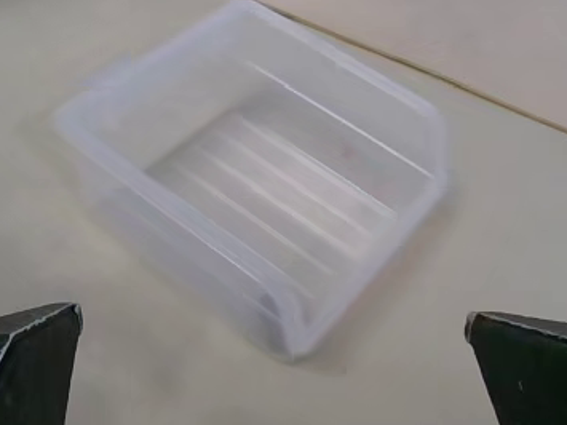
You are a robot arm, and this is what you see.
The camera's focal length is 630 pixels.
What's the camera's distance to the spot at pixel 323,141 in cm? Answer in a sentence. The camera is separated from the spot at pixel 323,141 by 27.1 centimetres.
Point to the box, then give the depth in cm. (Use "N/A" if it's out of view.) 259,170, 25.5 centimetres
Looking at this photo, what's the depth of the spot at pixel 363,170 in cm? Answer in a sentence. The spot at pixel 363,170 is at a depth of 26.5 centimetres.
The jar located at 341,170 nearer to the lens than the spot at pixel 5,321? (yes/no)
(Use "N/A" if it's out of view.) N/A
